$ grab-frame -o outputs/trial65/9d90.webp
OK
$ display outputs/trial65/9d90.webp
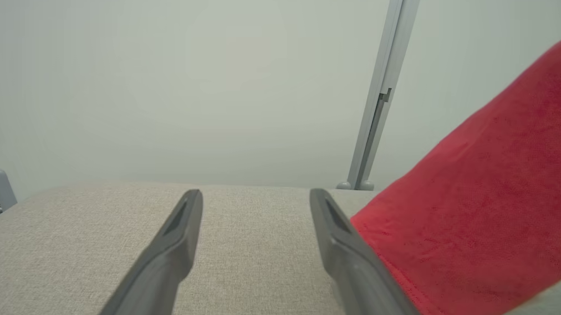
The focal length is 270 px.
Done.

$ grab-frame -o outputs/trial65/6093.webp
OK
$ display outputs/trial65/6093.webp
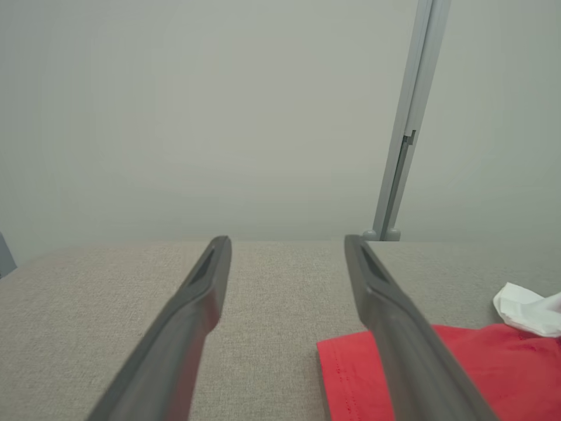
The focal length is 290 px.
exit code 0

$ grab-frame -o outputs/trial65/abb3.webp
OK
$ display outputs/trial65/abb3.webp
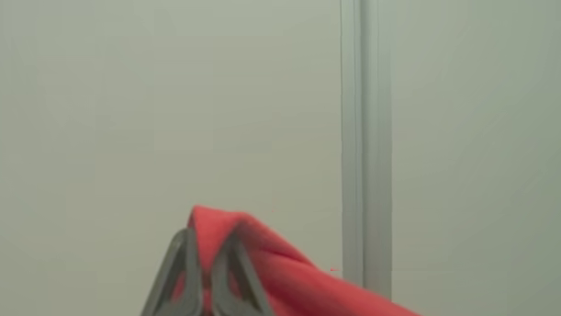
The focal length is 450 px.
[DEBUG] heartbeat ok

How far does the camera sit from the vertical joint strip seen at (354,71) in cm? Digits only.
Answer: 59.2
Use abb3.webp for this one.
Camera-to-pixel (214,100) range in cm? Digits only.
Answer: 50.9
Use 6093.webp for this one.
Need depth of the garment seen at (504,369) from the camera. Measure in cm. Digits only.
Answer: 20.0
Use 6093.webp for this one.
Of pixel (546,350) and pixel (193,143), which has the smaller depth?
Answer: pixel (546,350)
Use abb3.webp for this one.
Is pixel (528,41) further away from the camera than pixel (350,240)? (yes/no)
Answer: yes
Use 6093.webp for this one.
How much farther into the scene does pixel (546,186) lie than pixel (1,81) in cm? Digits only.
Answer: 17.1
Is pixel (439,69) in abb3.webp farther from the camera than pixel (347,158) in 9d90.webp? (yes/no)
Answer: no
